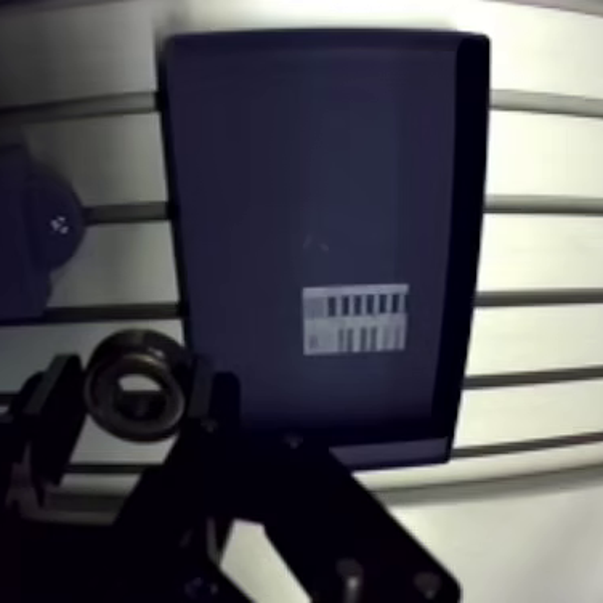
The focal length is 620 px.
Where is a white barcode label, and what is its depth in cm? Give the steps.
Location: (355, 315)
Edges: (304, 321), (407, 317)
Apparent span = √((407 − 304)² + (321 − 317)²) = 103 px
Physical span ≈ 5.0 cm
Depth = focal length × physical span / apparent span = 620 × 5.0 / 103 = 30.1 cm
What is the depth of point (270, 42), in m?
0.23
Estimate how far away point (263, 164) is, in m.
0.26
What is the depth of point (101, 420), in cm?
17.8
